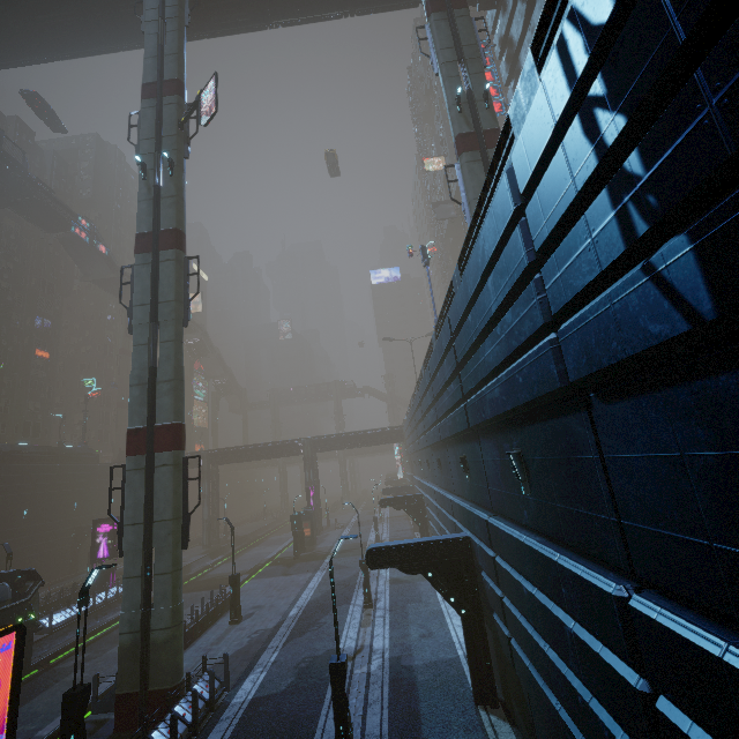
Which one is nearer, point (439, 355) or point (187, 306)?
point (439, 355)

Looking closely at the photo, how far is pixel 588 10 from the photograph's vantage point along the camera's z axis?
3.48 m

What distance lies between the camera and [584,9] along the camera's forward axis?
11.6 ft

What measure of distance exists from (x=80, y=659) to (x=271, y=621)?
11.6m

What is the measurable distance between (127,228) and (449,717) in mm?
93401

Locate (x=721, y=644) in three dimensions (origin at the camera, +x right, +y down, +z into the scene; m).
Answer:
(2.85, 2.23, 2.99)

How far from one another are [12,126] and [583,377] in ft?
262

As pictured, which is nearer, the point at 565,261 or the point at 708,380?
the point at 708,380

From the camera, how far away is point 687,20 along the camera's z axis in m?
2.52

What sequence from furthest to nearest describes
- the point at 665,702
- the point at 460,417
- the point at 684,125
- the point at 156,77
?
the point at 156,77
the point at 460,417
the point at 665,702
the point at 684,125

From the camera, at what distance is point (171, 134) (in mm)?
18375

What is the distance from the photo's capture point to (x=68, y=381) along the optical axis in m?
61.4

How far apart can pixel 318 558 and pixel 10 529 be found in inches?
1173

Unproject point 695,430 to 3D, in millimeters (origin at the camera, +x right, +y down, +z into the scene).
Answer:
(2778, 516, 3146)

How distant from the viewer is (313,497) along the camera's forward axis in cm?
4503

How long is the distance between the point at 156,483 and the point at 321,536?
115 feet

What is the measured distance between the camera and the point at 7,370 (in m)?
48.6

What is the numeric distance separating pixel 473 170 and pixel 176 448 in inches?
694

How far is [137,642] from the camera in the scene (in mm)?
12938

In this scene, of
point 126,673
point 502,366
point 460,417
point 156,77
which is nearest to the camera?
point 502,366

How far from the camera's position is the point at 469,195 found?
16.8m

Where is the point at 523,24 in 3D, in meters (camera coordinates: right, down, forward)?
(11.48, -25.67, 27.52)

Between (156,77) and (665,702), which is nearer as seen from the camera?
(665,702)
